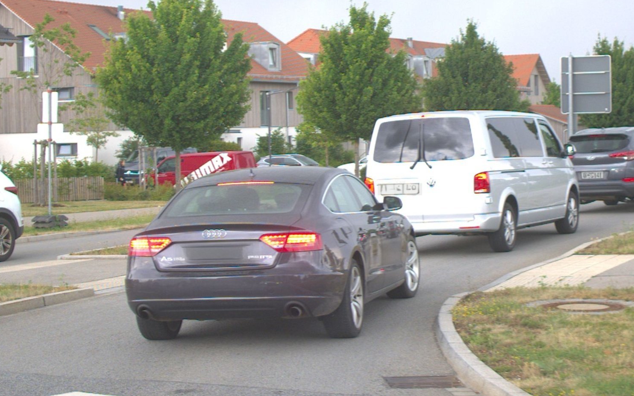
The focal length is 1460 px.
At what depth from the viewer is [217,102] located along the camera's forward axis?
133 ft

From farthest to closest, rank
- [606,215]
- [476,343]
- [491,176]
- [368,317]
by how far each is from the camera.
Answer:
[606,215] > [491,176] > [368,317] > [476,343]

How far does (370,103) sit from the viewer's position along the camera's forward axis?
5131cm

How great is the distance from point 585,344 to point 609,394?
2172 millimetres

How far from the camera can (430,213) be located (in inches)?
766

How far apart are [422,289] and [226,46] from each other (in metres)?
27.0

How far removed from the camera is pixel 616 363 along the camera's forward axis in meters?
9.66

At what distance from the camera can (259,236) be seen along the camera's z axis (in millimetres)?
11045

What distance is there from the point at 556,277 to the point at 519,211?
4.08m

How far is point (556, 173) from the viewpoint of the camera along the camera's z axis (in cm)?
2144

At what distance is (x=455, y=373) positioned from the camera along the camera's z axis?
33.1 feet

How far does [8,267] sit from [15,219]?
7.25ft

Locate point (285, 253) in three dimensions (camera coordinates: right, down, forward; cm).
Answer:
(-24, 42, 1096)

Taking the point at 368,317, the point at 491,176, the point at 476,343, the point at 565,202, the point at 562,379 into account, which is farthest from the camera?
the point at 565,202

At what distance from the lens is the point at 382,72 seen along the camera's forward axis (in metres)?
51.6

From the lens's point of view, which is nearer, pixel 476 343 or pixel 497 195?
pixel 476 343

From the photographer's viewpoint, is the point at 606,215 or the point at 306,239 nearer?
the point at 306,239

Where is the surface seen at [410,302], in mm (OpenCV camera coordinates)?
(907, 1013, 14250)

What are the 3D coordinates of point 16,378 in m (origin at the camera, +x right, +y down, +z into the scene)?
(-2.12, 1.26, 10.34)

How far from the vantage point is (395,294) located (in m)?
13.3

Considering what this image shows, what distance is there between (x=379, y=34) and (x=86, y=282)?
35023mm

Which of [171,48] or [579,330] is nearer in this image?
[579,330]

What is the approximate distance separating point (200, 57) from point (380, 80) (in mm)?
12483
